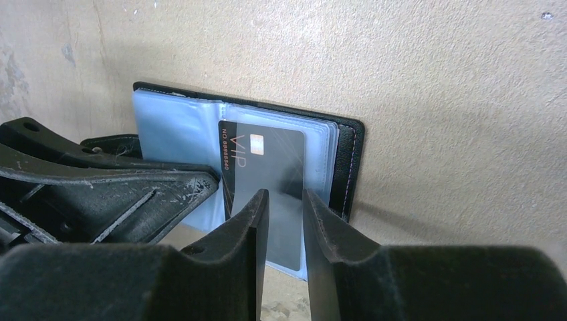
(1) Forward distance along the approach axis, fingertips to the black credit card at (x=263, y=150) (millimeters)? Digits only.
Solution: 22
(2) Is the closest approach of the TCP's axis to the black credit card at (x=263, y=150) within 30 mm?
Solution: yes
